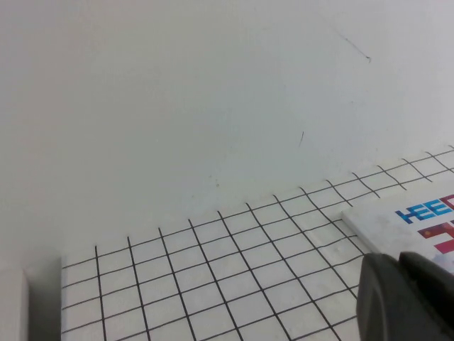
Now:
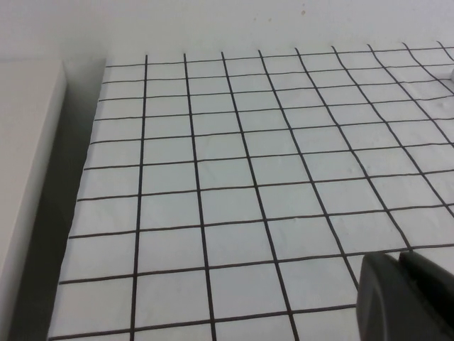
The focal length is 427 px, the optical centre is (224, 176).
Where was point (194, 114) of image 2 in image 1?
[145, 305]
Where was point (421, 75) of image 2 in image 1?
[318, 220]
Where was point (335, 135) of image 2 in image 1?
[261, 300]
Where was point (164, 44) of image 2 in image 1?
[109, 235]
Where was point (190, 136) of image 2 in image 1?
[145, 331]
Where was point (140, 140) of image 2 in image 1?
out of view
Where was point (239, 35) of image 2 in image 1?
[170, 213]
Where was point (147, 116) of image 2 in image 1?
[105, 317]
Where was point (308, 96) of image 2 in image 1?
[235, 262]
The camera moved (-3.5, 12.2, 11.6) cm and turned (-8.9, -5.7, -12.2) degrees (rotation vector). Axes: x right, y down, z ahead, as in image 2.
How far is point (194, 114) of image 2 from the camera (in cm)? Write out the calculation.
Match in image 1: (145, 305)
Lens distortion: small
With the camera's turn undone = (145, 305) rotated by (8.9, 5.7, 12.2) degrees = (172, 220)
Parallax in y = 220 - 114 = 106 px
Pixels from centre = 220 - 176 = 44 px
Depth = (focal length * move down - pixels from centre * move ahead) / parallax = (427 * 12.2 - 44 * 11.6) / 106 = (5209.4 - 510.4) / 106 = 4699 / 106 = 44.3 cm
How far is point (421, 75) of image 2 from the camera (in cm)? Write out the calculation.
Match in image 1: (318, 220)
Lens distortion: small
With the camera's turn undone = (318, 220) rotated by (8.9, 5.7, 12.2) degrees = (358, 178)
Parallax in y = 178 - 75 = 103 px
Pixels from centre = 178 - 176 = 2 px
Depth = (focal length * move down - pixels from centre * move ahead) / parallax = (427 * 12.2 - 2 * 11.6) / 103 = (5209.4 - 23.2) / 103 = 5186.2 / 103 = 50.4 cm
